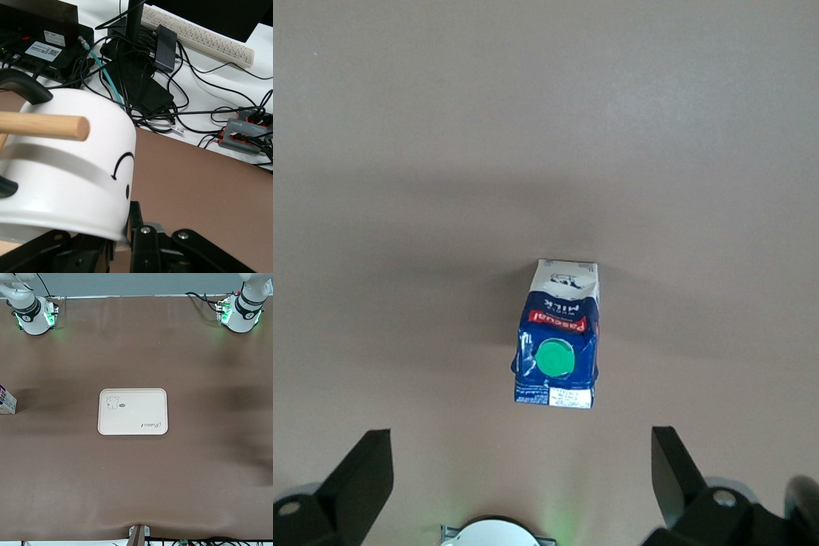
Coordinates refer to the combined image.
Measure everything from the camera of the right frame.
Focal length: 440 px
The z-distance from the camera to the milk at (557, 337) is 0.388 m.
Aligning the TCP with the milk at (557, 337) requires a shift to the right.
